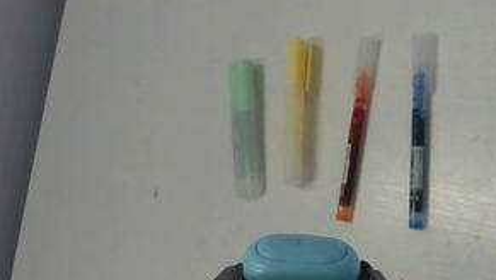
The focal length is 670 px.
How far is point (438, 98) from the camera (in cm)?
47.6
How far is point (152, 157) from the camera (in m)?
0.648
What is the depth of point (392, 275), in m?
0.480
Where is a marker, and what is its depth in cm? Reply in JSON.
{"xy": [425, 45], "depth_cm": 48.8}
